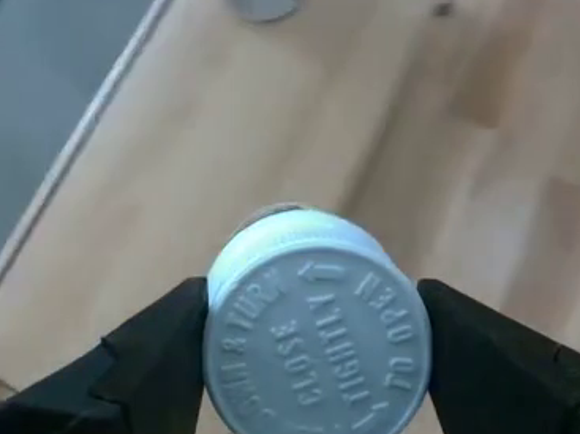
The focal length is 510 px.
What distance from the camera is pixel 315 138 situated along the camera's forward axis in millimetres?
345

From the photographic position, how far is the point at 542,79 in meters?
0.383

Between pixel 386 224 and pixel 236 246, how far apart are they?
277 mm

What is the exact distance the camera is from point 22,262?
358 mm

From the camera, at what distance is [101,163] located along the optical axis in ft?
1.200

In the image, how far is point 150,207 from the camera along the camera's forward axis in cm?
34.9

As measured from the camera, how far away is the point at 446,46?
40.3 centimetres

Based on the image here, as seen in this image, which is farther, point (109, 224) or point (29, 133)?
point (29, 133)

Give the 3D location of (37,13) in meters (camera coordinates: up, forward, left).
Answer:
(0.566, 1.389, 0.703)

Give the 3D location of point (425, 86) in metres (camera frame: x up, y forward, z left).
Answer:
(0.101, 0.396, -0.104)

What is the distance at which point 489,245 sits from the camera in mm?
353

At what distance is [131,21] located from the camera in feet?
4.386

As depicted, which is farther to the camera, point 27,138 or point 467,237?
point 27,138

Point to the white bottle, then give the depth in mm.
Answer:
(310, 346), 92 mm

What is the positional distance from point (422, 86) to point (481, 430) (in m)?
0.351

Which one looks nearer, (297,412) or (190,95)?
(297,412)

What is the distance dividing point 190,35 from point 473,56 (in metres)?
0.217

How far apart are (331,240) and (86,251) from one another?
299 mm
